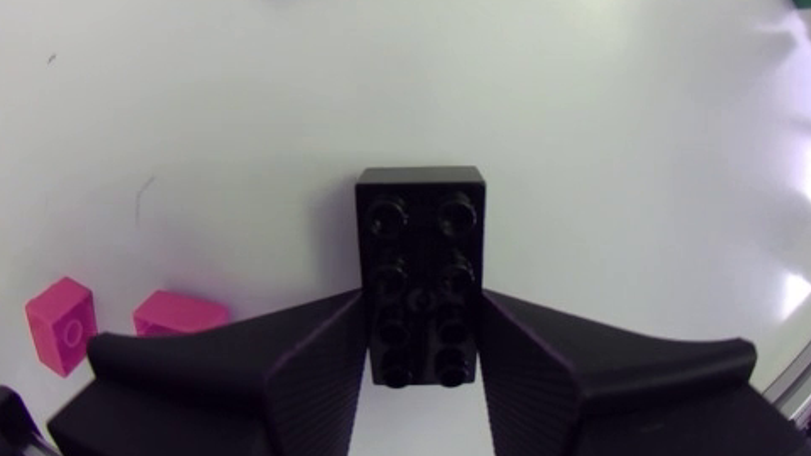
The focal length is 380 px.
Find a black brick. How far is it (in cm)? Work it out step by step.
Location: (423, 250)
Endpoints: (362, 277), (482, 277)
Size in pixels = 482 - 362 = 120 px
Actual size ≈ 3.2 cm
Distance from the camera = focal length × actual size / size in pixels = 380 × 3.2 / 120 = 10.1 cm
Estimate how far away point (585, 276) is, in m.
0.13
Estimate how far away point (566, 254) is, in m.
0.13
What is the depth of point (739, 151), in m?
0.12
